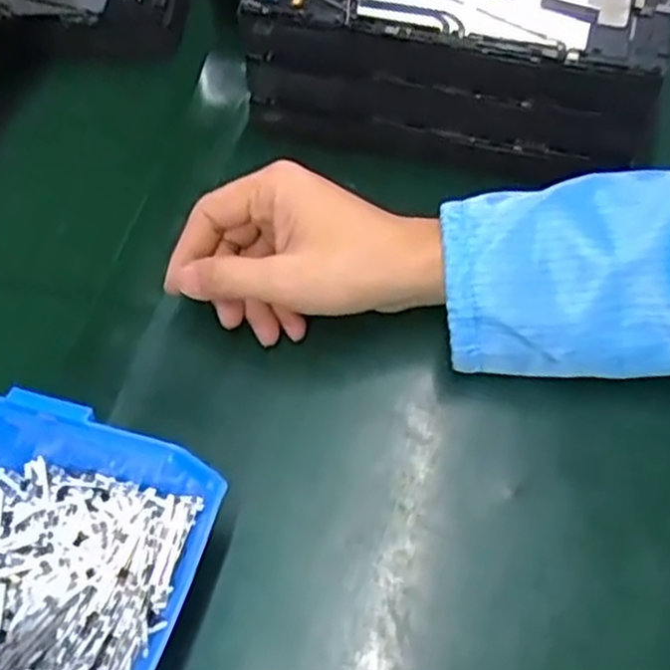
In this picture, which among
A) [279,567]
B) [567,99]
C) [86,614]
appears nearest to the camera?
[86,614]

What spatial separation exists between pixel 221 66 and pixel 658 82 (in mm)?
293

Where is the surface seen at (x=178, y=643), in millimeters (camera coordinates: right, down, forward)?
(-70, 139, 339)

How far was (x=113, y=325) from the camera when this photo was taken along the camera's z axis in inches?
17.39

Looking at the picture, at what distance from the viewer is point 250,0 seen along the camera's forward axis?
1.516 feet

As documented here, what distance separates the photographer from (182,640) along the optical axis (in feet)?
1.115

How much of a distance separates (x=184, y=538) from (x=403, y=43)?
0.957ft

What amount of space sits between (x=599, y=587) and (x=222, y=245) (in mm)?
262

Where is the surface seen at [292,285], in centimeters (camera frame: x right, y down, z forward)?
(-2.1, -2.4, 38.1)

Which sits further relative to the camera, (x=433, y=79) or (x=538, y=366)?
(x=433, y=79)

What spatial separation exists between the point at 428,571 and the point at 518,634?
49 mm

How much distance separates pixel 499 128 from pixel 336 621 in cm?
29.4

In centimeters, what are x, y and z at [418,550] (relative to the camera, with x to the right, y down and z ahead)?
(4.0, 10.4, 35.8)

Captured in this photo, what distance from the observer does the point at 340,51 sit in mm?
452

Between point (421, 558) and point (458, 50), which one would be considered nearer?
point (421, 558)

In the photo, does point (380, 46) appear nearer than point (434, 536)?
No

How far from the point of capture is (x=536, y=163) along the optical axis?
46.5 centimetres

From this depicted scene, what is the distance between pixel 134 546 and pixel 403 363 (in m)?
0.164

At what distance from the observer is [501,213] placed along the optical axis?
385 mm

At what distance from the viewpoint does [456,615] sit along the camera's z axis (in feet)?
1.118

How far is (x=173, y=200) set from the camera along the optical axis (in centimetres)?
49.7

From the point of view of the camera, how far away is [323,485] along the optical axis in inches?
15.01

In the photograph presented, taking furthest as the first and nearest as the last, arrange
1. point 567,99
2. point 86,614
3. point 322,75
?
point 322,75 > point 567,99 > point 86,614
